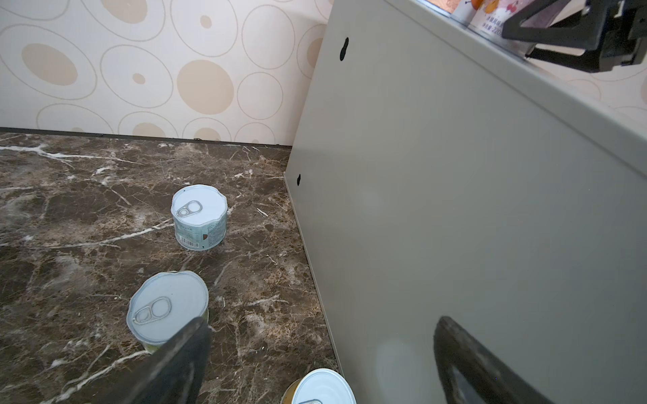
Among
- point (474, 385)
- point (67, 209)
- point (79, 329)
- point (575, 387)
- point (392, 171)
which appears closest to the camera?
point (474, 385)

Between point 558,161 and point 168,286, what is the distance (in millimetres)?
345

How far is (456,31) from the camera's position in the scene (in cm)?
15.8

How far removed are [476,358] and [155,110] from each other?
59.1cm

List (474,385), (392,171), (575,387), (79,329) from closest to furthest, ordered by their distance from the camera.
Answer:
(474,385), (575,387), (392,171), (79,329)

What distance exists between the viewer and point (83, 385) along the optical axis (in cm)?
23.2

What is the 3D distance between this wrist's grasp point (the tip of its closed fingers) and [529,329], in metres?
0.124

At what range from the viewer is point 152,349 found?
24.0 centimetres

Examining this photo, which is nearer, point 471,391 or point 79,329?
point 471,391

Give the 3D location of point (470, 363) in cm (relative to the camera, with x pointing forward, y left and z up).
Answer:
(7.1, -4.7, -4.7)

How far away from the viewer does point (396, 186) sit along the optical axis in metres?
0.214

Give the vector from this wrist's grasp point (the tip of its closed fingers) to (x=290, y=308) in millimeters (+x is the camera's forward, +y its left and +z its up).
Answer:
(254, 46, -101)

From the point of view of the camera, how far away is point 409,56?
19.6cm

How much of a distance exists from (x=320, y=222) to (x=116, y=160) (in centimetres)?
38.0

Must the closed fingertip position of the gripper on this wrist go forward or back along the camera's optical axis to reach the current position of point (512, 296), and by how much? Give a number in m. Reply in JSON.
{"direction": "forward", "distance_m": 0.040}

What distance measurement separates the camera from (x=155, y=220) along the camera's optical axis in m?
0.361

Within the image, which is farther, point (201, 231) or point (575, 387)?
point (201, 231)

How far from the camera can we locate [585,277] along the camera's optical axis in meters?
0.108

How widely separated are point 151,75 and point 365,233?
1.545ft

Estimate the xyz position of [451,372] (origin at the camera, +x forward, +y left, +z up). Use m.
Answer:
(0.081, -0.047, -0.057)

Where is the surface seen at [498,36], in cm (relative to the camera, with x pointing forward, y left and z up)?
(25.0, -19.7, 17.1)

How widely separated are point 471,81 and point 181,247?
397 millimetres

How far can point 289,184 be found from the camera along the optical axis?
1.576 feet

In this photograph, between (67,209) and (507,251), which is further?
(67,209)

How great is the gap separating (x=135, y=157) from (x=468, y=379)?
21.36 inches

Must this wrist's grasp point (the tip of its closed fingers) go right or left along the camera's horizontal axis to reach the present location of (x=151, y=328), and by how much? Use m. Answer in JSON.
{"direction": "left", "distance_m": 0.172}

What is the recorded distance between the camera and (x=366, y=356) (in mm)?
263
